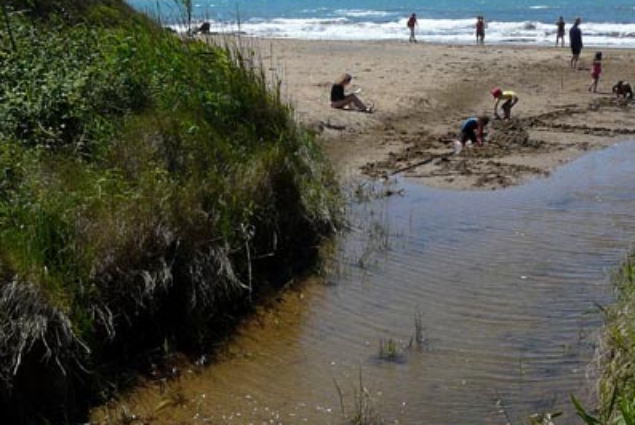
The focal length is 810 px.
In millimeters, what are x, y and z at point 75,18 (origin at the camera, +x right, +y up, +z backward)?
(-2654, 2126, -9042)

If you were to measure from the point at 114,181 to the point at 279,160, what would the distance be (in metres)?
1.91

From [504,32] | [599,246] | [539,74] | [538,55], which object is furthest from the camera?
[504,32]

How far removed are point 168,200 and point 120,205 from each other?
394 mm

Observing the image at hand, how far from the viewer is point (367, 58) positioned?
26366 millimetres

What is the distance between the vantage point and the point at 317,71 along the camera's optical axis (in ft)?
70.3

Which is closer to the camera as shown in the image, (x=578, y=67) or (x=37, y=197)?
(x=37, y=197)

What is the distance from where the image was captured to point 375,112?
619 inches

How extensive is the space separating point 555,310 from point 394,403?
2018 millimetres

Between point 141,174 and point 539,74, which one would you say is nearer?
point 141,174

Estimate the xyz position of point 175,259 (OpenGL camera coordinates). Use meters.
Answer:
(-1.02, -0.34, -5.81)

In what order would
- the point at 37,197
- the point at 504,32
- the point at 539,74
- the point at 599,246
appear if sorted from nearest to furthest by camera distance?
the point at 37,197 → the point at 599,246 → the point at 539,74 → the point at 504,32

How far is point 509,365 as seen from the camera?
5480 millimetres

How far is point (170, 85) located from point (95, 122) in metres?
1.01

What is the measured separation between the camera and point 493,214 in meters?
9.46

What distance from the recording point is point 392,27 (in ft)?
169

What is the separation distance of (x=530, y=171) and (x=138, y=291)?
25.0 feet

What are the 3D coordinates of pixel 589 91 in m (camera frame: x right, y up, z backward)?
(6.57, 2.90, -19.72)

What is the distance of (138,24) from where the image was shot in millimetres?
9162

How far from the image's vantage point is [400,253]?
7.99 m

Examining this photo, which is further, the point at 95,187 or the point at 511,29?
the point at 511,29

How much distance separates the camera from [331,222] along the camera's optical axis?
26.9ft

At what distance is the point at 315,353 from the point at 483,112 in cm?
1182
